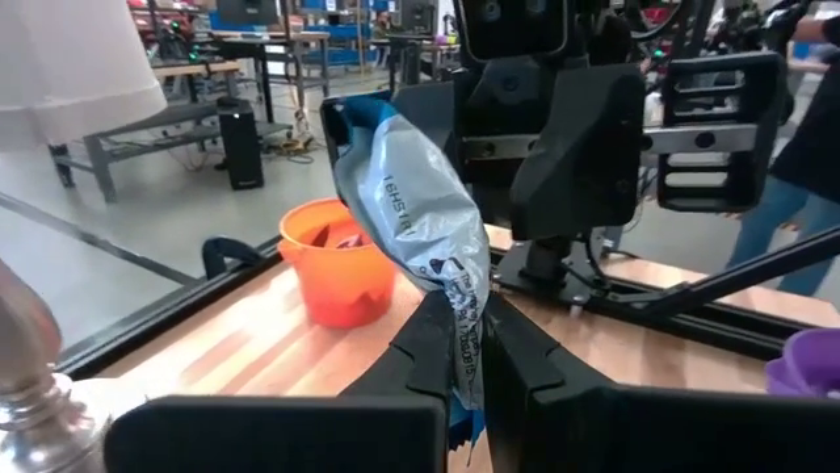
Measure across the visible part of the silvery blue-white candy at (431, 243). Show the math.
True size ~ 2.3 cm
Opposite edges: (398, 263), (480, 215)
Apparent size = sqrt((480 - 398)**2 + (263 - 215)**2) = 95 px
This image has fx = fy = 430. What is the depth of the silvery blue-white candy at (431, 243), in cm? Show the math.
Distance = focal length * true size / apparent size = 430 * 2.3 / 95 = 10.4 cm
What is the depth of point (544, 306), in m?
0.561
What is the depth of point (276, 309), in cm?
53.9
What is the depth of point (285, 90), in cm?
512.7
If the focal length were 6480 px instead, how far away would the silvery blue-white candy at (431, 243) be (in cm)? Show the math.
Distance = focal length * true size / apparent size = 6480 * 2.3 / 95 = 156.9 cm
